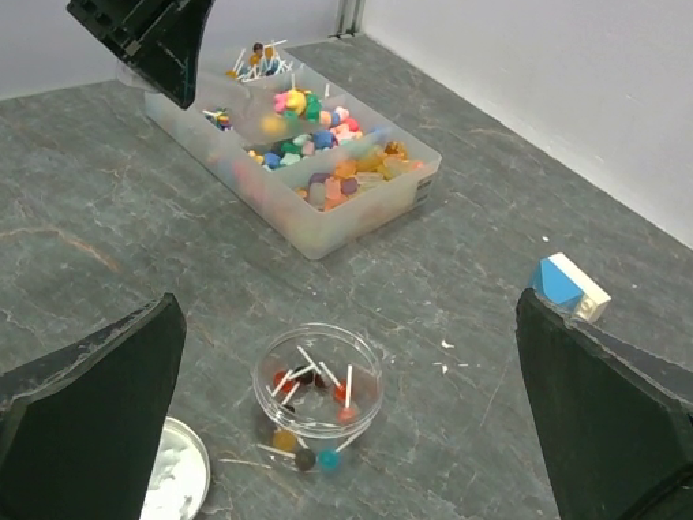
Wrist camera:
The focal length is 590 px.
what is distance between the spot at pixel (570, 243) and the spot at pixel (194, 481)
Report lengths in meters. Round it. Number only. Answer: 0.44
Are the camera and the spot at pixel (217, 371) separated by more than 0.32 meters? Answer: Yes
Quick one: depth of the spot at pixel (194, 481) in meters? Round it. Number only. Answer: 0.37
